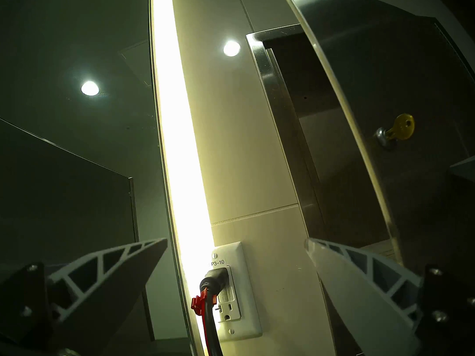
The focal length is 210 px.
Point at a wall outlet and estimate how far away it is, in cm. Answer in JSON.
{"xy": [236, 293], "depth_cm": 26.3}
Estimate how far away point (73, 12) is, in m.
1.227
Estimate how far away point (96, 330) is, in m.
0.060
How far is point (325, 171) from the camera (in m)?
0.286
